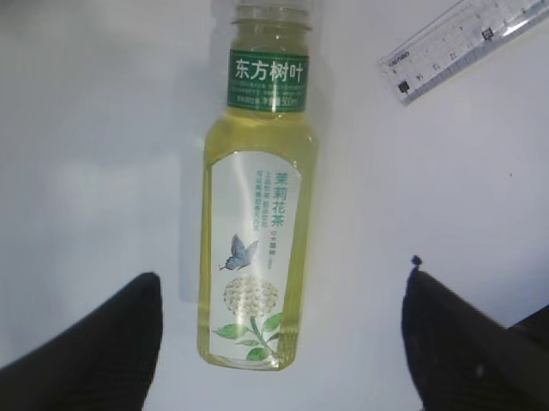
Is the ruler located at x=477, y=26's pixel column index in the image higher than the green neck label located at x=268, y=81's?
yes

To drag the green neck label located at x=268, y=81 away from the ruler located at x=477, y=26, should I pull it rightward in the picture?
no

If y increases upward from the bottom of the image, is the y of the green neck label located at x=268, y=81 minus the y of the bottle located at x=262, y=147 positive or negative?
positive

